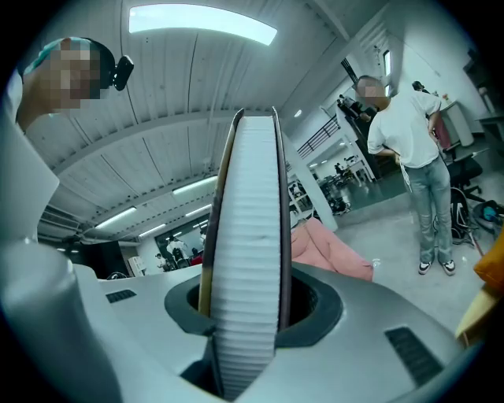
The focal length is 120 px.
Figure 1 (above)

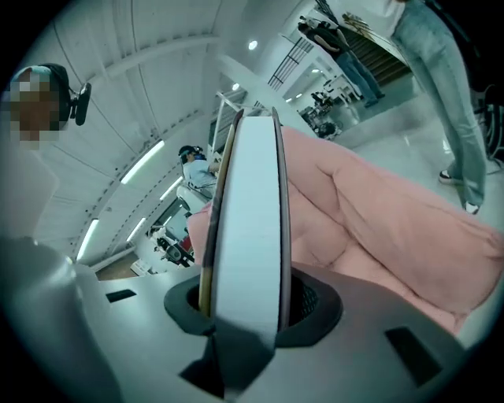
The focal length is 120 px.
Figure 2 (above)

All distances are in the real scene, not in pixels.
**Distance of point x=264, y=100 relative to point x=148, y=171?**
around 3.35m

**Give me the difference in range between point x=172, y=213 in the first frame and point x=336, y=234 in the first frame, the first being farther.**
around 1.92m

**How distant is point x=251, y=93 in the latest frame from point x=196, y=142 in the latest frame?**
around 3.06m

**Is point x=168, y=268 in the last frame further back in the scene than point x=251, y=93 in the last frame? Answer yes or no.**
yes

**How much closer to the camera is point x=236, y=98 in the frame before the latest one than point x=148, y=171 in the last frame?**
1.11m

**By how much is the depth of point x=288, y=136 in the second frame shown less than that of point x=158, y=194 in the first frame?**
2.12m

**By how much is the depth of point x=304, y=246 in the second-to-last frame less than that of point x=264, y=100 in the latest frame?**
0.51m

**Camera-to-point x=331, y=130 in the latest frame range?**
around 1.44m

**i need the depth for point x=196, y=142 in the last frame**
around 3.78m

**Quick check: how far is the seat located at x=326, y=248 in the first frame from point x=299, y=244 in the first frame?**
around 0.24m

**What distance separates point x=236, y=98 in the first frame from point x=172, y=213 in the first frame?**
around 4.35m

